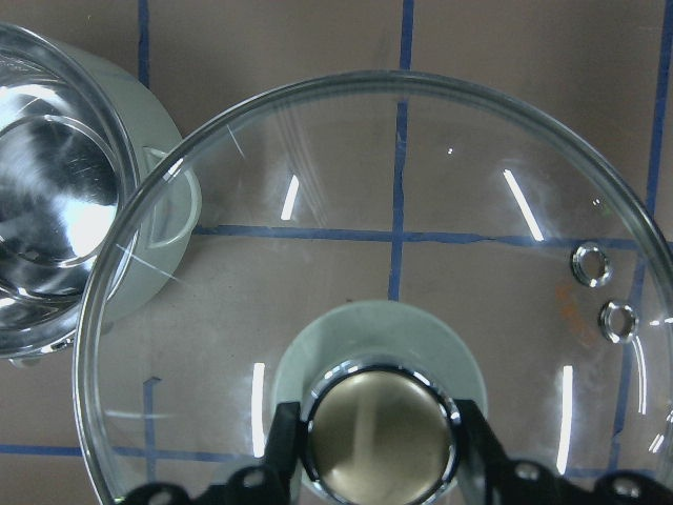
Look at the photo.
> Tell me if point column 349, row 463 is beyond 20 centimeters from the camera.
No.
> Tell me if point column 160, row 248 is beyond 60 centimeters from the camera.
No.
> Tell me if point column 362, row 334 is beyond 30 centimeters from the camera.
No.
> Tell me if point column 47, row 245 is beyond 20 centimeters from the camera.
Yes.
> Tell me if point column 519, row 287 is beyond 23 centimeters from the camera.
Yes.
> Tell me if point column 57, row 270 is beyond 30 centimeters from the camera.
Yes.
